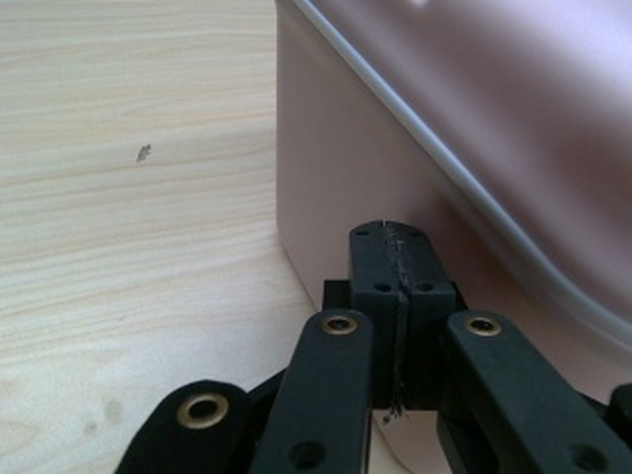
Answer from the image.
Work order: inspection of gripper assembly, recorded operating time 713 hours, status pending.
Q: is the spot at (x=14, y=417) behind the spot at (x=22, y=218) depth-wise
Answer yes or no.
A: no
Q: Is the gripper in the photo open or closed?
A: The gripper is closed, with its two fingers pressed together.
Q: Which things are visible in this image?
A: The image shows a black gripper, a pinkish box-like object with a silvery edge, and a light wood-grain surface.
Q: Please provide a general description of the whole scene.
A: A black two-fingered gripper with brass-coloured joint rings extends from the bottom of the view over a pale wood-grain surface. On the right is a smooth, pinkish, box-like object with rounded corners and a silvery edge. A small dark mark is visible on the surface at the left.
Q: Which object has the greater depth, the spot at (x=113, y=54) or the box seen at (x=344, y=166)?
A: the spot at (x=113, y=54)
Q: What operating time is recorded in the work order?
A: 713 hours
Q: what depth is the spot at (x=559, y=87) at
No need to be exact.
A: 7 cm
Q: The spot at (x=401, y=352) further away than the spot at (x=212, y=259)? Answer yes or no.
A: no
